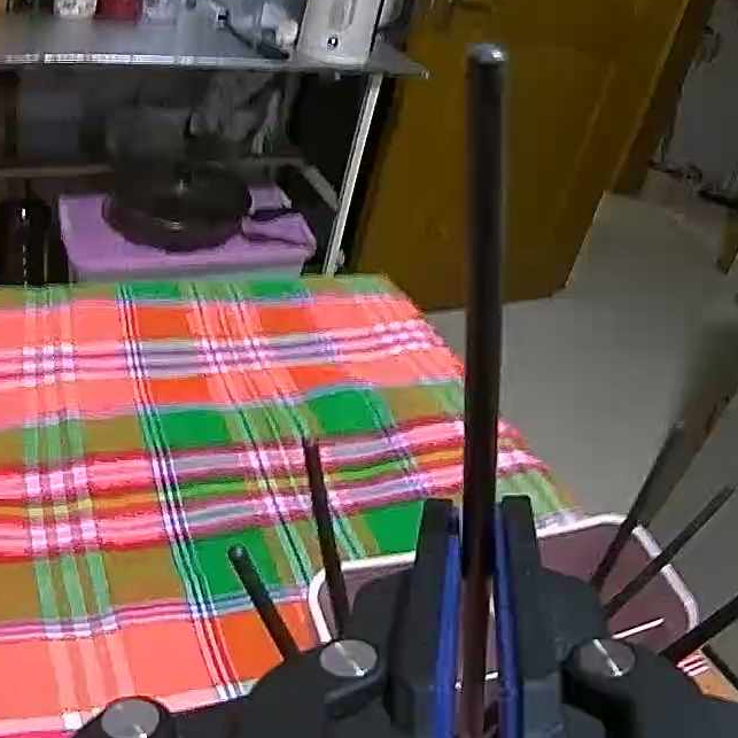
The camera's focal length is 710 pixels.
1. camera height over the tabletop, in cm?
33.7 cm
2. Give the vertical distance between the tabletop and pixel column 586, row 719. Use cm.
26.8 cm
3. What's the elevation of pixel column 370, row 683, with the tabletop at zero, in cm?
26.2 cm
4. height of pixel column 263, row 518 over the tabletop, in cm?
0.0 cm
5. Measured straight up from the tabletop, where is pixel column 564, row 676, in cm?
26.8 cm
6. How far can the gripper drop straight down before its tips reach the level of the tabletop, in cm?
24.0 cm
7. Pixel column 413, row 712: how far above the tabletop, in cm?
26.3 cm
